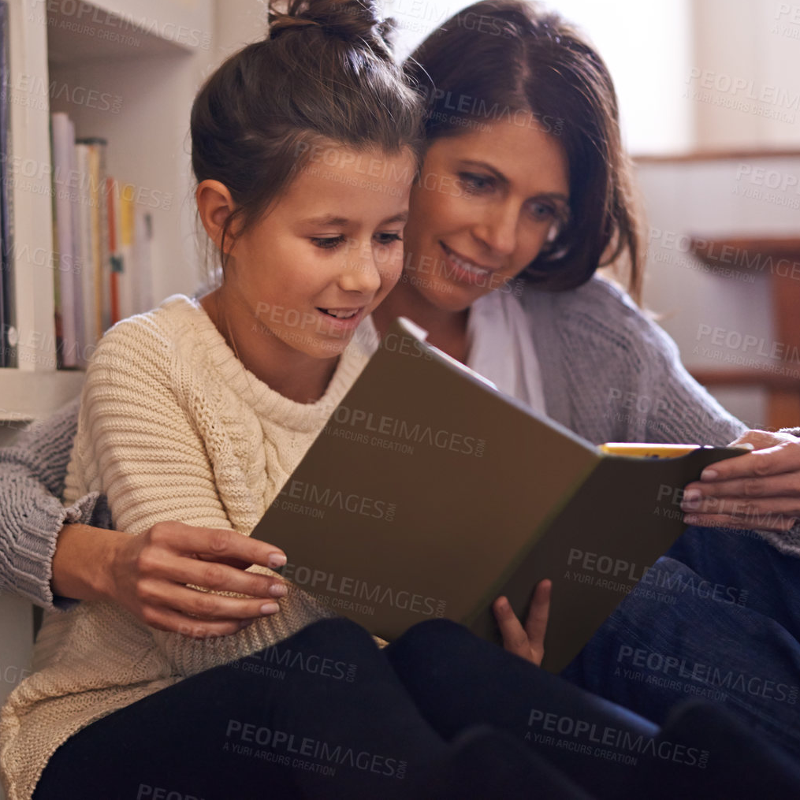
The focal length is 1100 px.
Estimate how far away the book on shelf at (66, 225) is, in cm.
135.3
